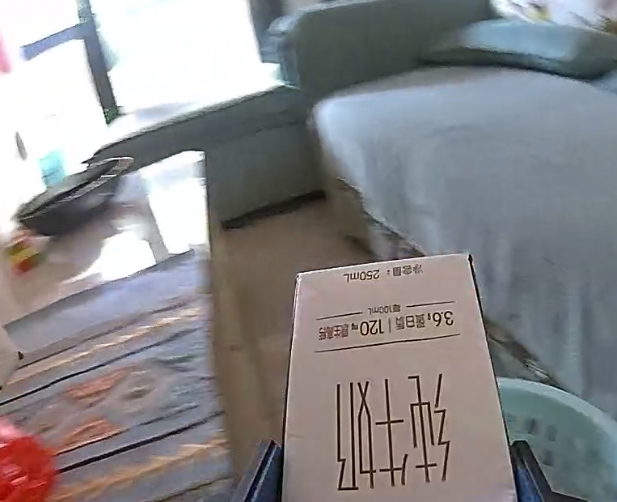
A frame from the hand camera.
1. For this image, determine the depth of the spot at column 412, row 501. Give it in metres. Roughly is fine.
0.09 m.
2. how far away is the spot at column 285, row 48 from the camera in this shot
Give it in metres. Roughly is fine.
1.43 m.
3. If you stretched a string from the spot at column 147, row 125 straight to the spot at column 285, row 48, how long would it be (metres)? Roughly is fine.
0.50 m.
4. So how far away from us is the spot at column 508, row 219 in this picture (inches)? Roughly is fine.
21 in.
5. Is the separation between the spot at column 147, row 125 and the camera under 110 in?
Yes.
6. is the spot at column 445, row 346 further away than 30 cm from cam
No.
